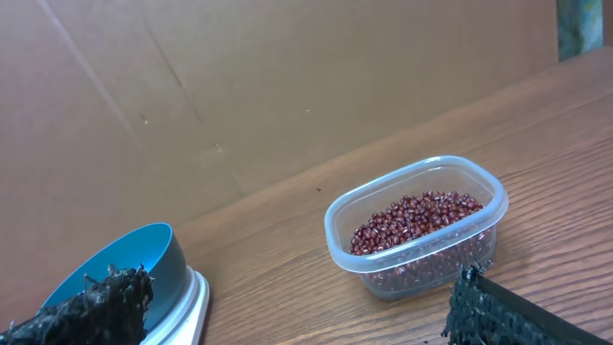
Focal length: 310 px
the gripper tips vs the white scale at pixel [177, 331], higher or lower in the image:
higher
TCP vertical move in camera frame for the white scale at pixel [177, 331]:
down
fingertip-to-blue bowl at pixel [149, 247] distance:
40.7 cm
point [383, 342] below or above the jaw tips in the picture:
below
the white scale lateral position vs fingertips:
14.2 cm to the left
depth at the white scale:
34.4 cm
